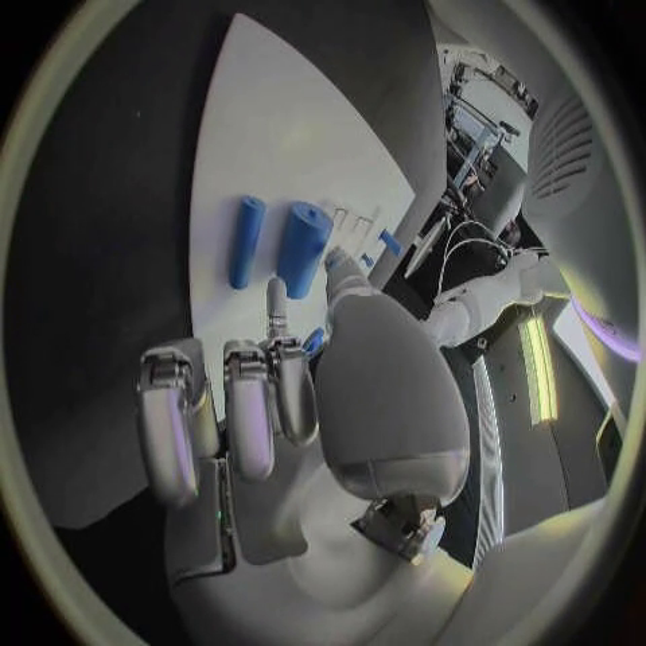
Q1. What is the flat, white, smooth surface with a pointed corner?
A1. a tabletop

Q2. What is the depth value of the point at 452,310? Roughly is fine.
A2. 13 inches.

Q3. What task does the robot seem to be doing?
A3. The robot hand is reaching for or handling objects on a white tabletop.

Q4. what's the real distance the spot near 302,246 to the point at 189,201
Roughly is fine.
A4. 3 inches.

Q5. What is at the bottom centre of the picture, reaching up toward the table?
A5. a robotic hand

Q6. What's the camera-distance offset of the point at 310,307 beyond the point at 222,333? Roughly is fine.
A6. 5 inches.

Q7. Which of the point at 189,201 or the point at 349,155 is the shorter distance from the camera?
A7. The point at 189,201.

